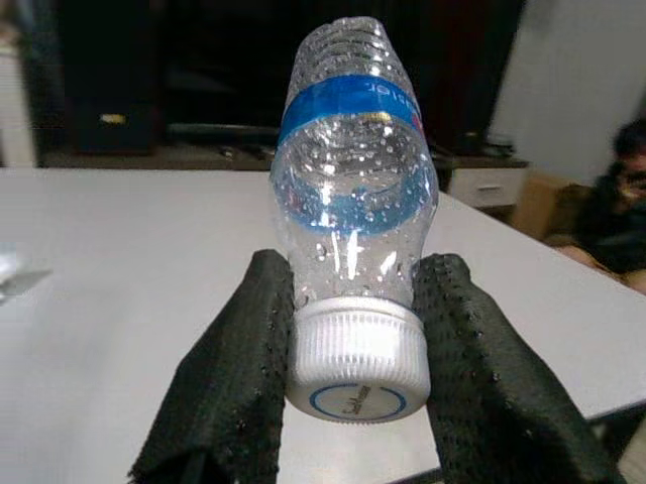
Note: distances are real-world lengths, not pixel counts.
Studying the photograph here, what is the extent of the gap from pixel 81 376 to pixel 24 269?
6.92 inches

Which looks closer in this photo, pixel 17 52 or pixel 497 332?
pixel 497 332

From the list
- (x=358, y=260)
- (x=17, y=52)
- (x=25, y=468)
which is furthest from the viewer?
(x=17, y=52)

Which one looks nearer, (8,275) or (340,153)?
(340,153)

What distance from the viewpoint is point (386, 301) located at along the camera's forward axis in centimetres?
8.3

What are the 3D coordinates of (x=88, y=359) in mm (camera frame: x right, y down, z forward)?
(-176, 92, 301)

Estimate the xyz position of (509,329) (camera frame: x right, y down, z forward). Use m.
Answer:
(0.032, 0.016, 0.070)

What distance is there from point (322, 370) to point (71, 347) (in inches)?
12.19

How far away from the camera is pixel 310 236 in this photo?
0.339ft

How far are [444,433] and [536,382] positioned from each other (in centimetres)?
2.3

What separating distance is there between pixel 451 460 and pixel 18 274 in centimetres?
44.3

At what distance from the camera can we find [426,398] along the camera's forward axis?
0.081 m

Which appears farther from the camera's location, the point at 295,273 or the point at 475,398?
the point at 295,273

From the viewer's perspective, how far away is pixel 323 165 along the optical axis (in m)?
0.111

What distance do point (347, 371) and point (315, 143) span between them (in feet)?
0.212

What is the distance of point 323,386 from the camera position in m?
0.078

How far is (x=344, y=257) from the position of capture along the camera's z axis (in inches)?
3.75

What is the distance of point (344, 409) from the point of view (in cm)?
8.8

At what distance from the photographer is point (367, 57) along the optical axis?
0.458 ft

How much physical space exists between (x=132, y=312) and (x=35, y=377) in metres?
0.088

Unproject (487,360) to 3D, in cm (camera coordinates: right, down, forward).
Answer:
(2.6, 1.9, 6.4)

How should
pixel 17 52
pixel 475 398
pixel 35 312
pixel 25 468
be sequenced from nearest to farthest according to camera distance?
pixel 475 398 → pixel 25 468 → pixel 35 312 → pixel 17 52

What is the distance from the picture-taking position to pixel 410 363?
0.251 feet
